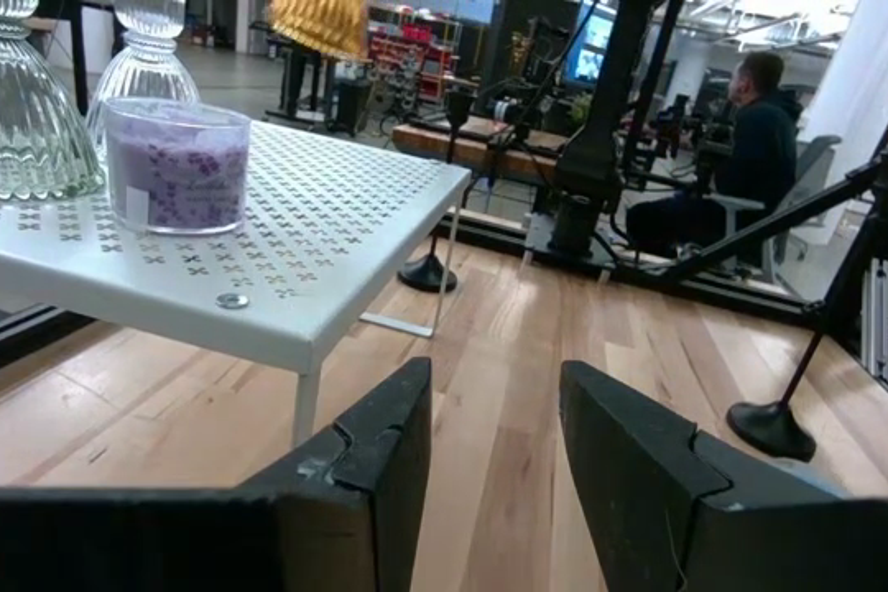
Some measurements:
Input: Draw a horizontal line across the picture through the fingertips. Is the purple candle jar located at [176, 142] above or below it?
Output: above
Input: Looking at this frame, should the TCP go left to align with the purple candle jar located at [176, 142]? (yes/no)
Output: yes
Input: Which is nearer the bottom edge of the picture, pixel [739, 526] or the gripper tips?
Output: pixel [739, 526]
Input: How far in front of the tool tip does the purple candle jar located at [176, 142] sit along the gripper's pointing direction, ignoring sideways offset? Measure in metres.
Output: approx. 0.107 m
